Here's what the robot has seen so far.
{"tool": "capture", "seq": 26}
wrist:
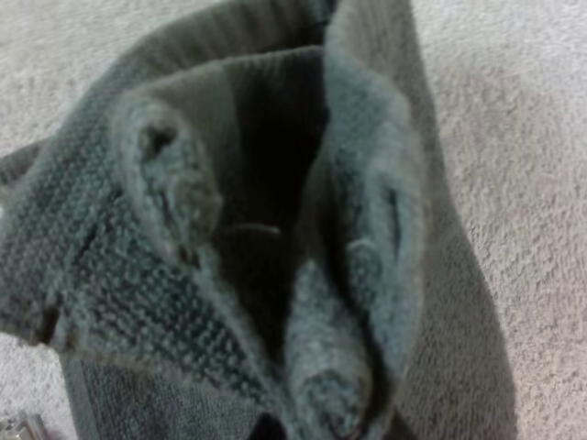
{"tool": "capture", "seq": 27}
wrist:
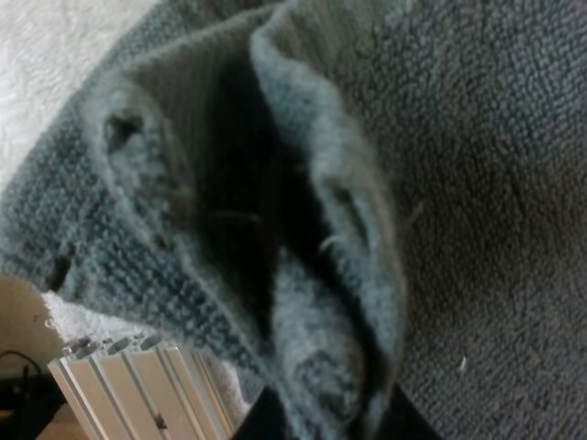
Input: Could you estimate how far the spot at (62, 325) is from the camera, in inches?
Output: 9.4 inches
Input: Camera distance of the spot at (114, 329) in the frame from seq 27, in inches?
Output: 9.2 inches
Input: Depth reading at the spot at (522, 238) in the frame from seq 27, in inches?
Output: 5.5 inches
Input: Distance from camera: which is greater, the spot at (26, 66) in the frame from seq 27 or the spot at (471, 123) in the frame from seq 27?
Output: The spot at (26, 66) in the frame from seq 27
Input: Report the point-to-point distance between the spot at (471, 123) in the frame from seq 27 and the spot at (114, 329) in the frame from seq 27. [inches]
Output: 6.7 inches
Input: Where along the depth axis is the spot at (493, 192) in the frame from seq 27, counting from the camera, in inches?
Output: 5.4 inches
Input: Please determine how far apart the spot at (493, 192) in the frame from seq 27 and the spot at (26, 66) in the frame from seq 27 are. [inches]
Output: 6.3 inches
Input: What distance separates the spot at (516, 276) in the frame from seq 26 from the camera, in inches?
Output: 8.8 inches
